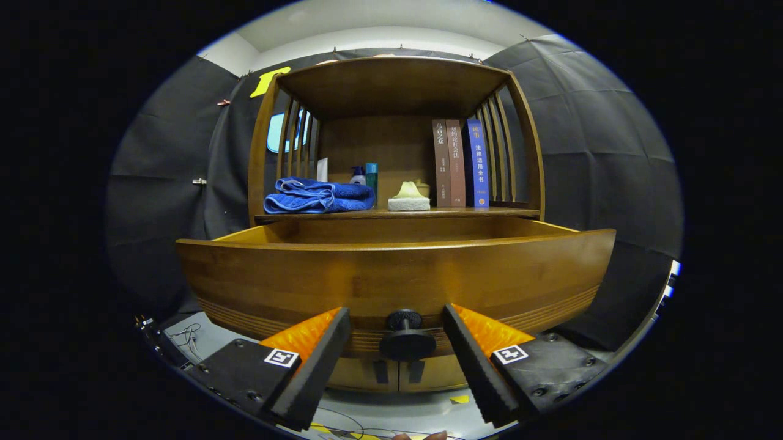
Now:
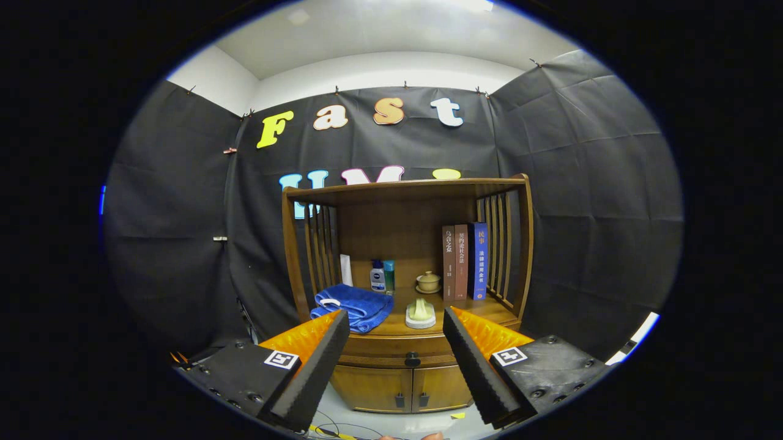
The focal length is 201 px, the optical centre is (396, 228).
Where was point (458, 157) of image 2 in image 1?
hidden
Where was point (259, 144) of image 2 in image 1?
[253, 94]
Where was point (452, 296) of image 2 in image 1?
[448, 200]
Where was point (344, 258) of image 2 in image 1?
[321, 162]
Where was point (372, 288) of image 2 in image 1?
hidden
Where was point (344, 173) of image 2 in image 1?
hidden
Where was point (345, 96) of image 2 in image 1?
[342, 54]
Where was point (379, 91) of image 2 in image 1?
[375, 50]
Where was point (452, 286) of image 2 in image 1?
[447, 185]
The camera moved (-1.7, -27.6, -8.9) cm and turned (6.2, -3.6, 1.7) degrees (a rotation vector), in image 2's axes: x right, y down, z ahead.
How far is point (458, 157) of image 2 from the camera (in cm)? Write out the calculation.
In image 1: hidden, so can't triangulate
Depth ~ 107.5 cm
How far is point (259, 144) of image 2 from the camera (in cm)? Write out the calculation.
In image 1: (253, 94)
Lens distortion: too large to triangulate
Depth ~ 105.1 cm
